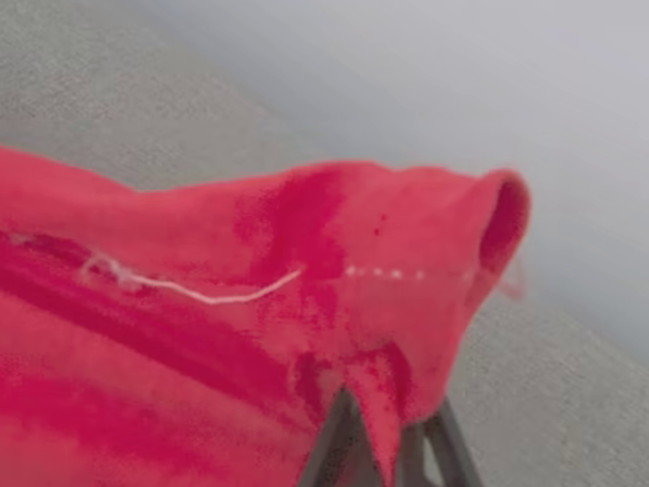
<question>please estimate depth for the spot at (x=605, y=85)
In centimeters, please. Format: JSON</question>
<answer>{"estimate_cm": 39.5}</answer>
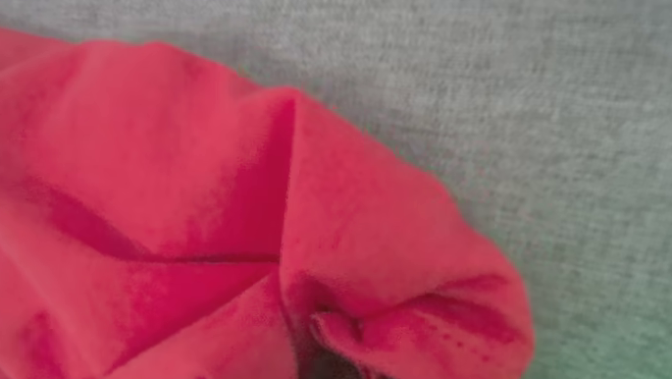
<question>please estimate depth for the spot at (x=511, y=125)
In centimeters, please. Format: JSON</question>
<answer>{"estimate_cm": 8.9}</answer>
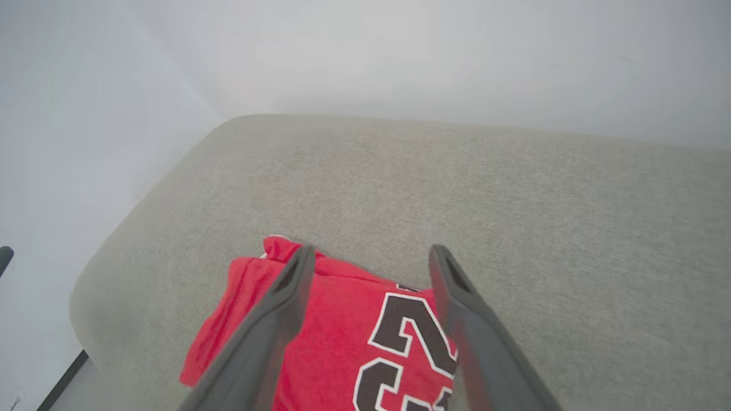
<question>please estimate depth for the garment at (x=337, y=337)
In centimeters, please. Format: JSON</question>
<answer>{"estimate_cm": 21.8}</answer>
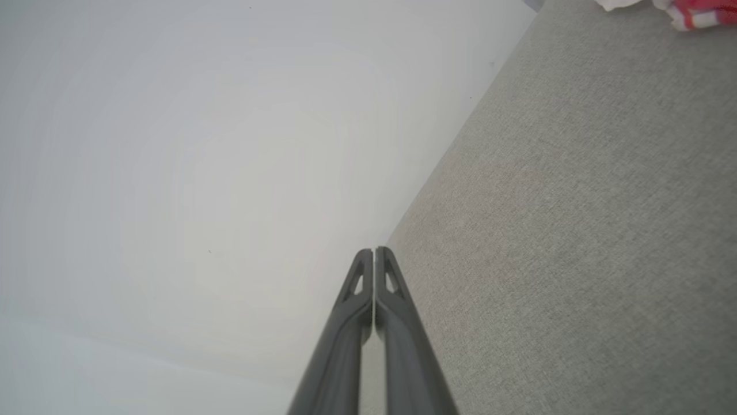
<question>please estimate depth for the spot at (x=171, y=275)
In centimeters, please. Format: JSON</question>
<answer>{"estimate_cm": 76.6}</answer>
